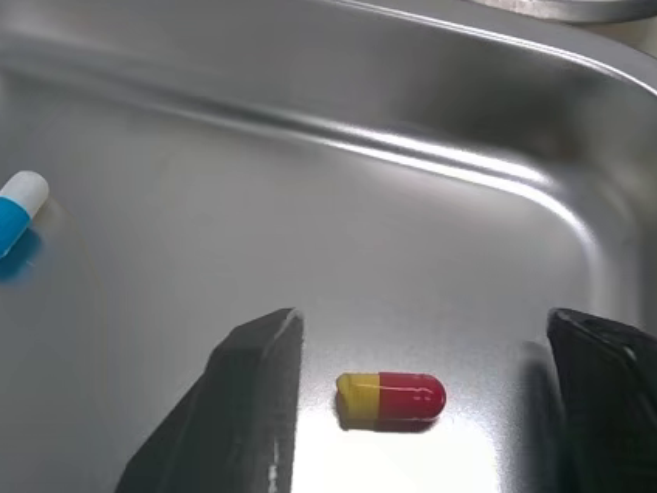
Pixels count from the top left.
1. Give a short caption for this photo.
Two capsules in a metal tray
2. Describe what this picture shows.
A robot gripper's two dark fingers are on either side of a red and yellow capsule in a shiny metal tray, with a blue and white capsule at the left edge.
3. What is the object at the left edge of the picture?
A blue and white capsule
4. How far from the camera would you say the red-yellow capsule located at 389,397 is? A rough figure will do.
95 millimeters
5. depth of pixel 41,303
A rough figure will do.
110 millimeters
6. Camera-to-pixel 473,154 range? A rough figure will do.
131 millimeters
7. What is the Euclidean distance between pixel 292,344 and the red-yellow capsule located at 389,397? A rough figure will do.
18 millimeters
